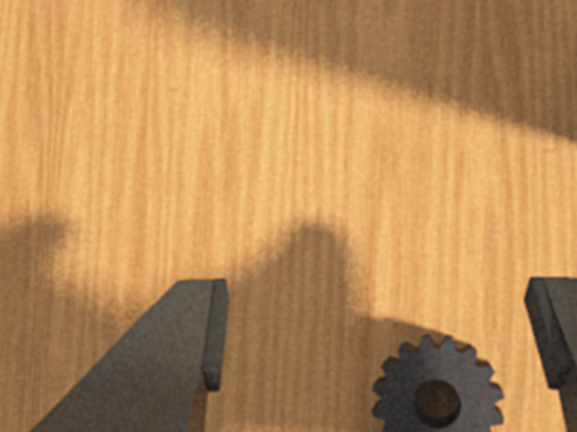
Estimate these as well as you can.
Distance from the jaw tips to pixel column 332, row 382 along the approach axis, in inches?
0.7 inches
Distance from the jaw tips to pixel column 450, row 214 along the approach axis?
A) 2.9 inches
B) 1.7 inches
B
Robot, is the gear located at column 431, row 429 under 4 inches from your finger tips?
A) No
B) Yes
B
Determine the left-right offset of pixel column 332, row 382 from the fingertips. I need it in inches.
Left by 0.2 inches
